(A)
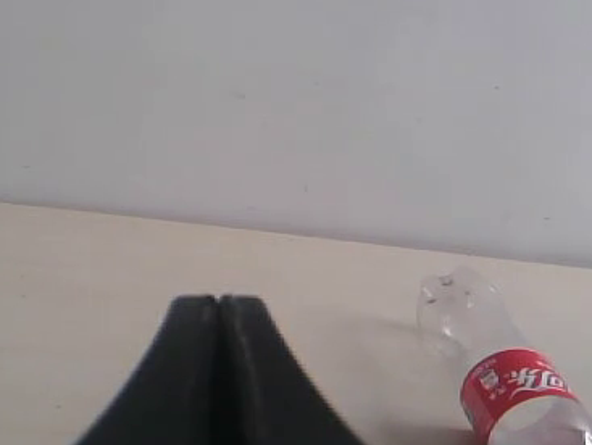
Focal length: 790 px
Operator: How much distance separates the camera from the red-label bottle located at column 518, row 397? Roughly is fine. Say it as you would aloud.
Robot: Forty-seven centimetres
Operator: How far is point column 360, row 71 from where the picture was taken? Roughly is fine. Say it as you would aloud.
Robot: Sixty-eight centimetres
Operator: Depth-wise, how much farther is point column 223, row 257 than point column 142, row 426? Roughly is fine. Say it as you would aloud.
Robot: Fifty-eight centimetres
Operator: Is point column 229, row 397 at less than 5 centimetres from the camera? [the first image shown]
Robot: No
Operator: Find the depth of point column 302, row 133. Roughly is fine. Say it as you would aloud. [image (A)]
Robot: Seventy centimetres
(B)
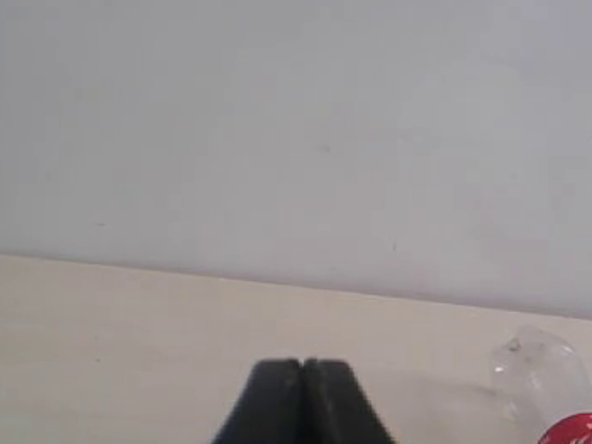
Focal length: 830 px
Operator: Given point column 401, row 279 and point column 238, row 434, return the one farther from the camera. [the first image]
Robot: Point column 401, row 279
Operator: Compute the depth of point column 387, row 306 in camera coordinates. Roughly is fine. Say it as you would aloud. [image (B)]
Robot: Seventy-one centimetres
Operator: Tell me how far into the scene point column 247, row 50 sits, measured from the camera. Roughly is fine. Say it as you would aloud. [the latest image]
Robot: Sixty-four centimetres
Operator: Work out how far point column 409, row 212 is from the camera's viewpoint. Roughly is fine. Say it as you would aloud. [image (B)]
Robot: Seventy-one centimetres
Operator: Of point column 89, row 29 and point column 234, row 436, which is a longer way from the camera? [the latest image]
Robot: Point column 89, row 29
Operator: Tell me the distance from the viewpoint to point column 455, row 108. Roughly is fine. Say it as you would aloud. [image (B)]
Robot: Sixty-eight centimetres
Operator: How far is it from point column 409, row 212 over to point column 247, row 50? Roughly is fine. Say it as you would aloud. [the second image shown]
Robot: Twenty centimetres
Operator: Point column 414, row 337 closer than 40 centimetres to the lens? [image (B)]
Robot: No
